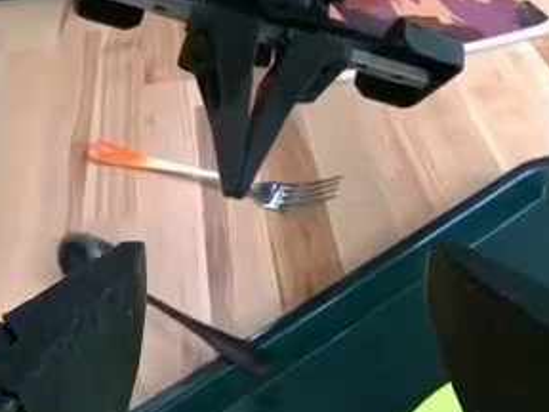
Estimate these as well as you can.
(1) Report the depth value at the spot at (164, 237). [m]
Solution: 0.435 meters, roughly.
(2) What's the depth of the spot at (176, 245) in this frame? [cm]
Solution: Close to 42.9 centimeters.
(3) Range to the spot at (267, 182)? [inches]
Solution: It's roughly 18.3 inches from the lens.
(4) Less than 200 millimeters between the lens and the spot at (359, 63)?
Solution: no
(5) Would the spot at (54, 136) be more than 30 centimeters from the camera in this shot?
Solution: yes
